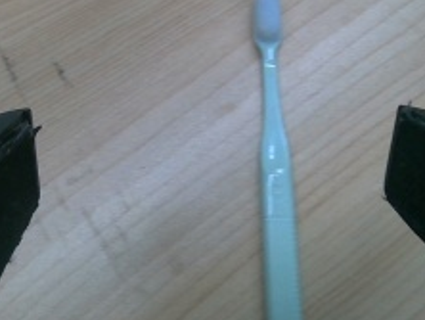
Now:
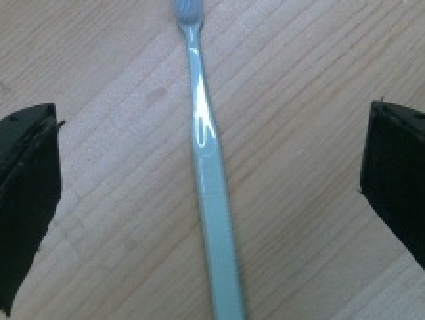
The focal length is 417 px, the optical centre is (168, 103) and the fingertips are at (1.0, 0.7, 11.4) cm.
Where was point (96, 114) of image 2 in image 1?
[158, 120]
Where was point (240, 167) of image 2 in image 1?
[310, 195]
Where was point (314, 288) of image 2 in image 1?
out of view
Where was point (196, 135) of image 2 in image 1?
[265, 153]
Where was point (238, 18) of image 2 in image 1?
[316, 44]
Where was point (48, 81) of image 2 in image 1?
[114, 82]
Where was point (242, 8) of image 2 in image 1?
[320, 36]
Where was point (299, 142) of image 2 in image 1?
[377, 176]
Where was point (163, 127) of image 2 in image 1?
[229, 142]
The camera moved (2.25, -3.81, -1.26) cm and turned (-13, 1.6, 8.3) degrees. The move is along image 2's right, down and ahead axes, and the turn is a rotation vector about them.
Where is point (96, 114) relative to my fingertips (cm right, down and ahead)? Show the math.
In image 1: (158, 120)
Lens distortion: small
With the camera's turn undone = (158, 120) rotated by (13, -1.6, -8.3) degrees = (142, 27)
Shift in y = 27 - 114 = -87 px
Pixels from centre = 27 - 103 = -76 px
Depth = (focal length * move down - pixels from centre * move ahead) / shift = (417 * (-3.81) - (-76) * (-1.26)) / (-87) = (-1588.77 - 95.76) / (-87) = -1684.53 / (-87) = 19.4 cm
Right of the camera = (x - centre x) * depth / focal length = (96 - 168) * 19.4 / 417 = -3.3 cm
Down from the camera = (y - centre y) * depth / focal length = (114 - 103) * 19.4 / 417 = 0.5 cm
Offset = (right, down, depth) - fingertips = (-3.3, 0.5, 19.4) - (1.0, 0.7, 11.4) = (-4.3, -0.2, 8.0) cm
Between the fingers? no
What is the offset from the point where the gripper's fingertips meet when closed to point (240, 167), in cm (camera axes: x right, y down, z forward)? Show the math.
In image 1: (310, 195)
Lens distortion: small
With the camera's turn undone = (310, 195) rotated by (13, -1.6, -8.3) degrees = (299, 79)
Shift in y = 79 - 167 = -88 px
Pixels from centre = 79 - 103 = -24 px
Depth = (focal length * move down - pixels from centre * move ahead) / shift = (417 * (-3.81) - (-24) * (-1.26)) / (-88) = (-1588.77 - 30.24) / (-88) = -1619.01 / (-88) = 18.4 cm
Right of the camera = (x - centre x) * depth / focal length = (240 - 168) * 18.4 / 417 = 3.2 cm
Down from the camera = (y - centre y) * depth / focal length = (167 - 103) * 18.4 / 417 = 2.8 cm
Offset = (right, down, depth) - fingertips = (3.2, 2.8, 18.4) - (1.0, 0.7, 11.4) = (2.2, 2.1, 7.0) cm
Between the fingers? no
